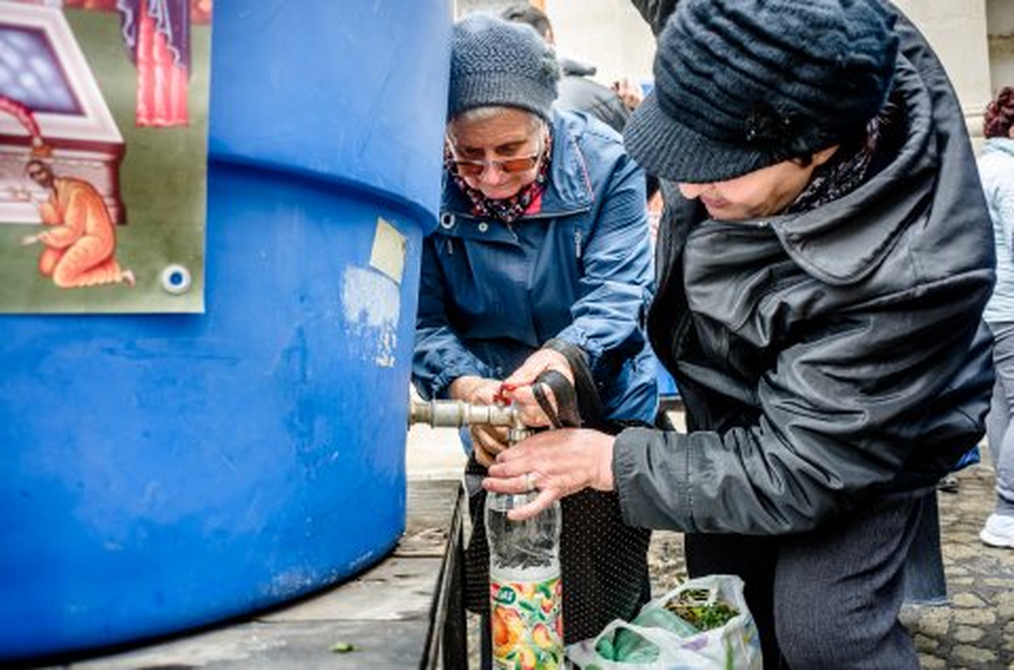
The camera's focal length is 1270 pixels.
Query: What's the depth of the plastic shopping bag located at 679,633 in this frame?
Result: about 2.04 m
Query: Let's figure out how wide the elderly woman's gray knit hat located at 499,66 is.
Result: about 0.19 m
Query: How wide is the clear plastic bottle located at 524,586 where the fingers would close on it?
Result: about 0.11 m
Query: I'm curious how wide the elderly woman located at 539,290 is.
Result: about 0.43 m
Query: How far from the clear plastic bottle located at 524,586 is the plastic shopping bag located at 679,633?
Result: about 0.26 m
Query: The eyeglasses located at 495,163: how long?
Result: about 0.16 m
